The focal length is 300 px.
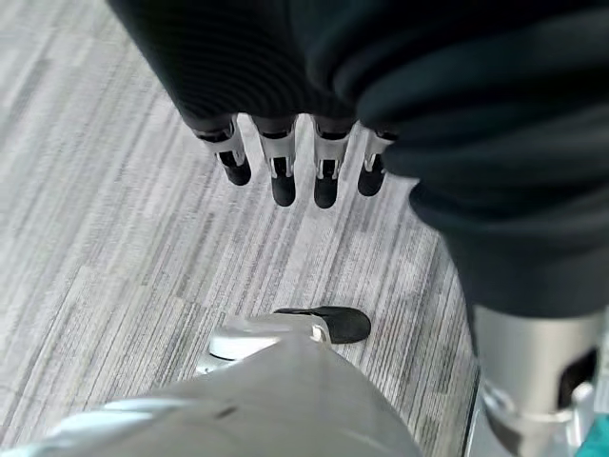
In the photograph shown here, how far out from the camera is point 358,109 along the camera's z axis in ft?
0.224

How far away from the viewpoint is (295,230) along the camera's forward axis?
1.857 ft

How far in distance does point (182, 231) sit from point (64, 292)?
0.754ft

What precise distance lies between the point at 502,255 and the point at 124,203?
645 millimetres

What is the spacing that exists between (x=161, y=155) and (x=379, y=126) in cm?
62.0

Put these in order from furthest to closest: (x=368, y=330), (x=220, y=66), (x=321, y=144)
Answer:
1. (x=368, y=330)
2. (x=321, y=144)
3. (x=220, y=66)

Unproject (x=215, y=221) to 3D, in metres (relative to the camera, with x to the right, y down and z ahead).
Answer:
(-0.182, -0.047, 0.565)

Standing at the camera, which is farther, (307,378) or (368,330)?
(368,330)

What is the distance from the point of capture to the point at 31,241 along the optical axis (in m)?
0.548

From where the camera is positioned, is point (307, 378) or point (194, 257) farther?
point (194, 257)

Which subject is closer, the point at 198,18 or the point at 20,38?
the point at 198,18

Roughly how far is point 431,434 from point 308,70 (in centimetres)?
60.8

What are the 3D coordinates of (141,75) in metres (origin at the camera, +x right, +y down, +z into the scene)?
(-0.347, -0.347, 0.609)

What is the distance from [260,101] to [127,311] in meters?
0.568

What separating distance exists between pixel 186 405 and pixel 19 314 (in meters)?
0.627

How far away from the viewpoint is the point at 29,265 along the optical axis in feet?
1.772

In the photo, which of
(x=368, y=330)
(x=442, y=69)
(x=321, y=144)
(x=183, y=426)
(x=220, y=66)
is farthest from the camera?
(x=368, y=330)

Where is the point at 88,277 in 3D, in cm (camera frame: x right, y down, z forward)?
(-40.2, 5.7, 54.0)

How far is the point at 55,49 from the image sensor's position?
0.613 metres

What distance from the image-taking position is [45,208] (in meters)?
0.558

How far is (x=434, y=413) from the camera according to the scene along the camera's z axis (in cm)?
51.7

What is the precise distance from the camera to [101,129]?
58.7 cm

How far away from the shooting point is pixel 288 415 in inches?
4.80
